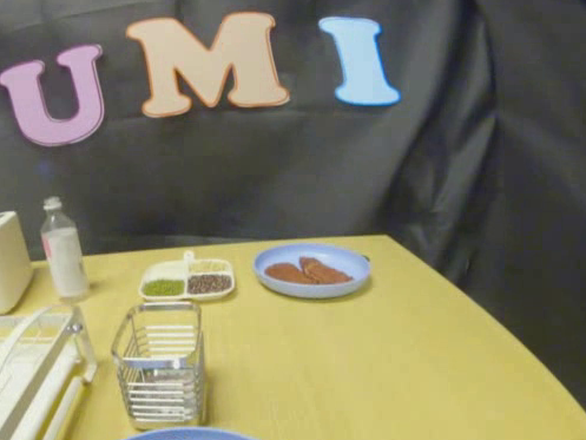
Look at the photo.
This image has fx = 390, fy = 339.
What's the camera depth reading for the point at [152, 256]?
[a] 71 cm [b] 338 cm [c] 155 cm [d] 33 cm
a
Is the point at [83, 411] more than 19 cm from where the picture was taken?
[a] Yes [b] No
a
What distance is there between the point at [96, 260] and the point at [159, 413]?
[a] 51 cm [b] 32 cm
a
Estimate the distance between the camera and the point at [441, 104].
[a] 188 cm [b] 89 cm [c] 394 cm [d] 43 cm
b
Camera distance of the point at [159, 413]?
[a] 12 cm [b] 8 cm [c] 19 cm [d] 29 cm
d
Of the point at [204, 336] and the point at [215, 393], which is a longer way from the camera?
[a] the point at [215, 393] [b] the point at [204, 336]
b
